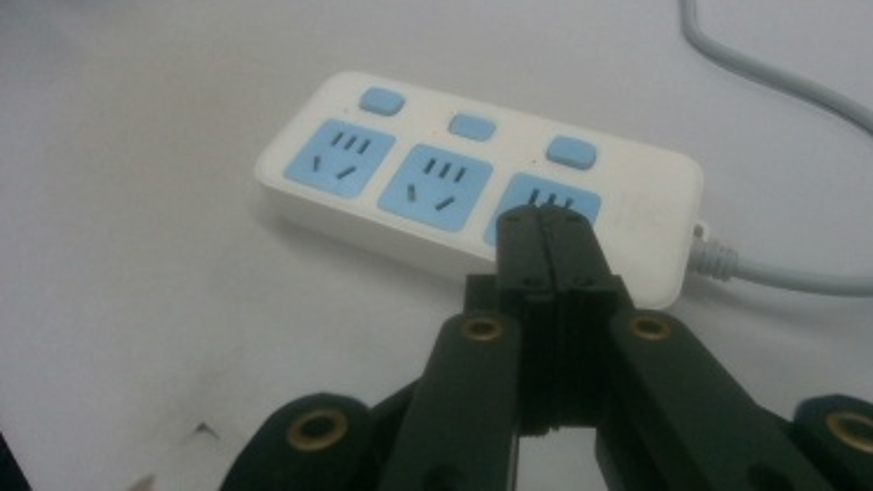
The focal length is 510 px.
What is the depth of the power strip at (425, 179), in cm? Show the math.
Real size ≈ 16.5 cm
Opposite edges: (272, 141), (690, 246)
Size in pixels = √((690 − 272)² + (246 − 141)²) = 431 px
Depth = focal length × real size / size in pixels = 510 × 16.5 / 431 = 19.5 cm
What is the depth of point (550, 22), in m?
0.295
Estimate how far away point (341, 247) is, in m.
0.210
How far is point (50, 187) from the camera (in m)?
0.232
